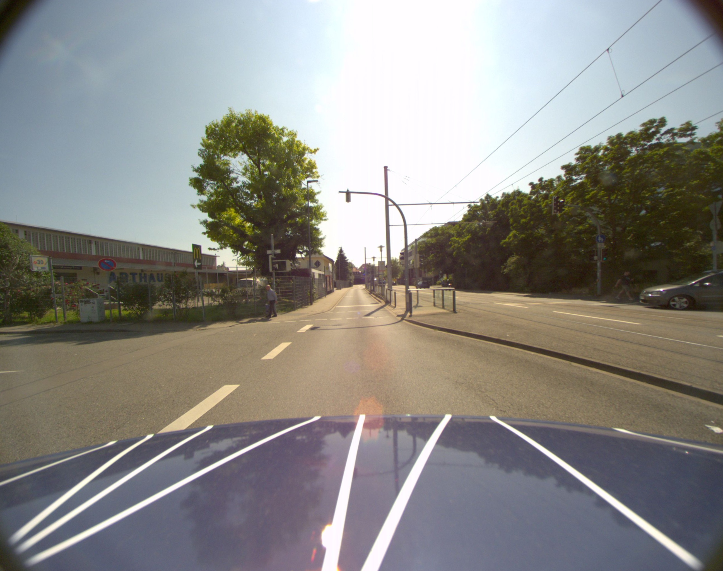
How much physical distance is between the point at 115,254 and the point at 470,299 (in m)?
43.4

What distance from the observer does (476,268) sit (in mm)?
34960

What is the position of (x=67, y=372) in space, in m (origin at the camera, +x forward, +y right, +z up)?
(5.55, -6.47, -1.84)

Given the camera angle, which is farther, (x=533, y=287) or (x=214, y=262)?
(x=214, y=262)

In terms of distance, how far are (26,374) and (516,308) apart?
16.5 m

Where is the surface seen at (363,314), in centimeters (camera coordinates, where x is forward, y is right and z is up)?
(1349, 4, -140)

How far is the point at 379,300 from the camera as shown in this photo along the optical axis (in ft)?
70.9

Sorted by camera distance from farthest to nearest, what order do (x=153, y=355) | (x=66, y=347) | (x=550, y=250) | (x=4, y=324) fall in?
(x=550, y=250)
(x=4, y=324)
(x=66, y=347)
(x=153, y=355)

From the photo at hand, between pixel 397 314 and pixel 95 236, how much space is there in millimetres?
38642

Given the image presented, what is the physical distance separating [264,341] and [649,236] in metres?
21.1

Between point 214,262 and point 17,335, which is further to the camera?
point 214,262

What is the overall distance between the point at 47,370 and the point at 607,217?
92.1 feet

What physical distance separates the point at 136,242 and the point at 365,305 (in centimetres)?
3720

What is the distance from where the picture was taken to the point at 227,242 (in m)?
23.7

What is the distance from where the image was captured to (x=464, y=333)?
7.46m

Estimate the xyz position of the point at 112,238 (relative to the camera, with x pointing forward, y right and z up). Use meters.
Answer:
(32.41, -32.01, 6.39)

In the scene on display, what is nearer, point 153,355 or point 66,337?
point 153,355

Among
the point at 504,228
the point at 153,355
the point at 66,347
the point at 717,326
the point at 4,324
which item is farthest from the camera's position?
the point at 504,228

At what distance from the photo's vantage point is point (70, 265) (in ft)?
81.9

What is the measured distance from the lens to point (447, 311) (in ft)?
41.4

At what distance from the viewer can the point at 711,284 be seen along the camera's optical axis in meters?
9.95

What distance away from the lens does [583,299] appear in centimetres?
1714

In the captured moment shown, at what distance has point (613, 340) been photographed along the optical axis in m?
6.06
